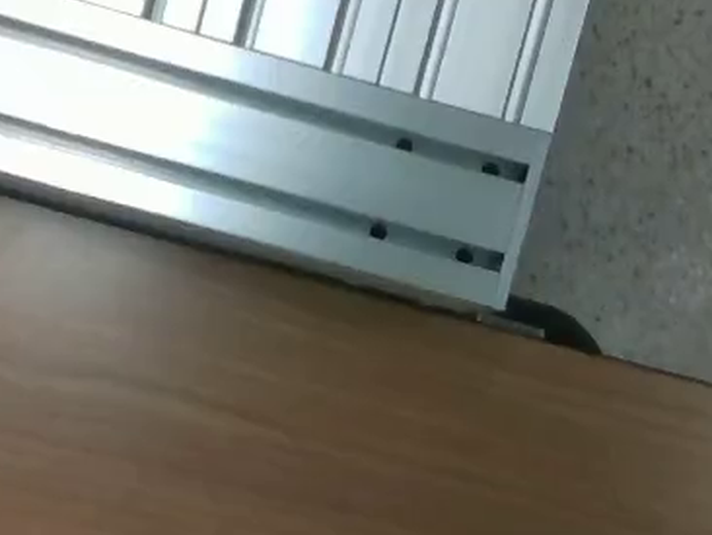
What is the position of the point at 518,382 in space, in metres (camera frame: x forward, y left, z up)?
(0.448, -0.061, -0.043)

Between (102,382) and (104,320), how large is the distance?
0.023 m

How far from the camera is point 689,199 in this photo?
4.047 ft

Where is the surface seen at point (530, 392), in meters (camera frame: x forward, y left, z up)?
(0.449, -0.065, -0.047)

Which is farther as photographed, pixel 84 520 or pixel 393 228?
pixel 84 520

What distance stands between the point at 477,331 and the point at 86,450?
0.152 metres

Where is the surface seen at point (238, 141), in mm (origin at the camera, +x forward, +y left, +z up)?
(380, 37, 40)

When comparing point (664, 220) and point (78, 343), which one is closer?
point (78, 343)

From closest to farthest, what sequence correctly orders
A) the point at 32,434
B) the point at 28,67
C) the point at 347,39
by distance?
the point at 28,67, the point at 347,39, the point at 32,434

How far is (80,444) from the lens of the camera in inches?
16.94

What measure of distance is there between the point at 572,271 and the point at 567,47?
2.721 feet

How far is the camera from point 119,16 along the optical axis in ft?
1.234

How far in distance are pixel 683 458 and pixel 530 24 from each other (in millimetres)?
173

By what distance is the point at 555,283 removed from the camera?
1213mm

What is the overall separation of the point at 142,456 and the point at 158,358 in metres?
0.037

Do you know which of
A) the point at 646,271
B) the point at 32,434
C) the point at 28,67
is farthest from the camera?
the point at 646,271

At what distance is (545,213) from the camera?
3.996 feet

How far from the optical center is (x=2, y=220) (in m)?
0.431

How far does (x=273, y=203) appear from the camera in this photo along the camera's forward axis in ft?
1.272

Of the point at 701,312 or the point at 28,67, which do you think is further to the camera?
the point at 701,312

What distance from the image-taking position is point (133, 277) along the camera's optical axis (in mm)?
435

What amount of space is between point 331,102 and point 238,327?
100mm

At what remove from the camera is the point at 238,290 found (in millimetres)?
439
